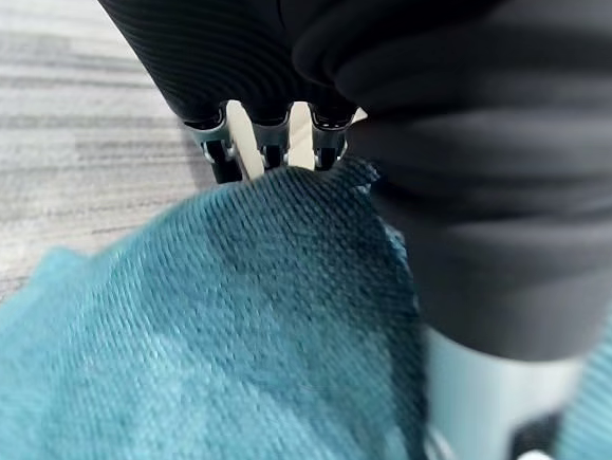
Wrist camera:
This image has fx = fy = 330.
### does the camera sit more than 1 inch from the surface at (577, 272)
yes

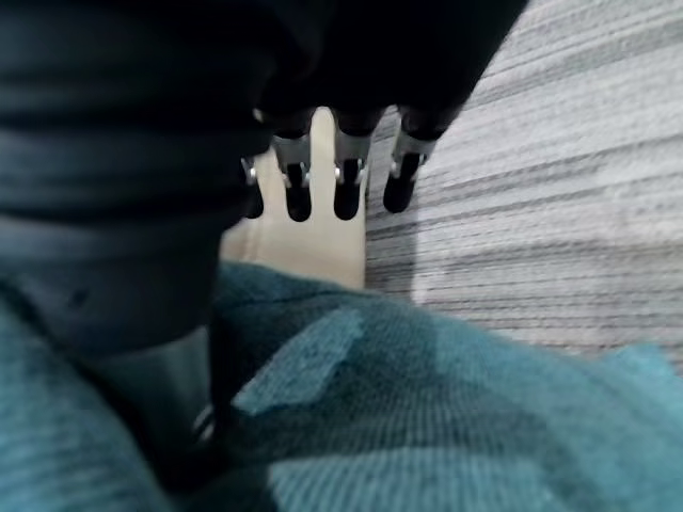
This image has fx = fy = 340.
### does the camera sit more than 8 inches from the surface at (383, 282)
yes

